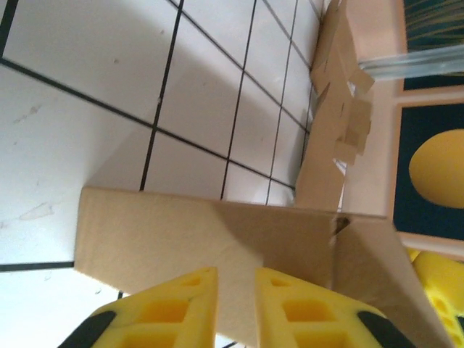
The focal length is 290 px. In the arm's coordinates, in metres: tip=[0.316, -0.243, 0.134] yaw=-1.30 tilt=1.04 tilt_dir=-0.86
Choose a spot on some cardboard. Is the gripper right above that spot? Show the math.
Cardboard: pixel (141, 239)
Where the gripper would land: (50, 226)
Error right in the picture ≈ 0.012 m
Error up in the picture ≈ 0.000 m
Picture right, in the arm's axes = (cos(yaw), sin(yaw)) = (cos(-1.30), sin(-1.30)) = (0.267, -0.964)
Picture up, in the arm's axes = (-sin(yaw), cos(yaw)) = (0.964, 0.267)
Move = error right × picture right + error up × picture up = 0.012 × (0.267, -0.964) + 0.000 × (0.964, 0.267) = (0.003, -0.012) m
Goal = tip + move = (0.316, -0.243) + (0.003, -0.012) = (0.319, -0.255) m
Length of the move = √(0.003² + (-0.012)²) = 0.012 m
Lined up (within 0.02 m)? 0.012 < 0.02, so yes
